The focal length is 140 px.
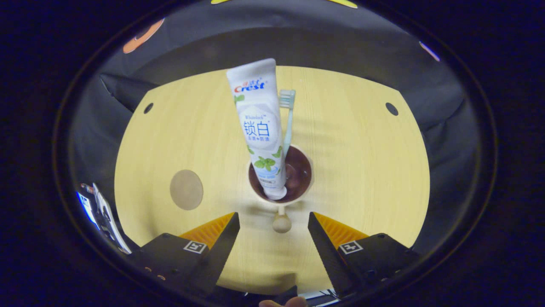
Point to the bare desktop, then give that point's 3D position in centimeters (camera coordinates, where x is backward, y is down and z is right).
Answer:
[362,149], at (-26.2, -4.5, 20.6)

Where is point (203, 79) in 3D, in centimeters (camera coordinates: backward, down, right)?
(-34.7, -33.6, -22.5)

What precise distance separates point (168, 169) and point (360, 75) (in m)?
0.672

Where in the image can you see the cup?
(299,175)

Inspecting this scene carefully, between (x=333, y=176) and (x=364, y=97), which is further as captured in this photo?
(x=364, y=97)

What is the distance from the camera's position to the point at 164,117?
1.044 feet

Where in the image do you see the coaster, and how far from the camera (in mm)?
(186,190), 261 mm

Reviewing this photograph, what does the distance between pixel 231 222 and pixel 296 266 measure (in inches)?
8.19

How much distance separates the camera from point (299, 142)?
0.273 m

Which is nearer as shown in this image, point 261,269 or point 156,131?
point 261,269

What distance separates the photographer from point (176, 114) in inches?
12.44

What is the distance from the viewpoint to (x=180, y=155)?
0.929 feet

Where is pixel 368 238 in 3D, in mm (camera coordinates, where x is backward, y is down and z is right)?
(-70, 59, 73)

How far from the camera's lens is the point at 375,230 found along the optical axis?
0.713 feet

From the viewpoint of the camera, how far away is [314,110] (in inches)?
11.39

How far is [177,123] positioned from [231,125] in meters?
0.172

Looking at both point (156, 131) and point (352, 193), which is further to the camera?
point (156, 131)

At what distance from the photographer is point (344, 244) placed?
2.79 inches

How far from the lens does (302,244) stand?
8.81 inches

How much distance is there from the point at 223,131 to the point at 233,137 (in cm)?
3.3
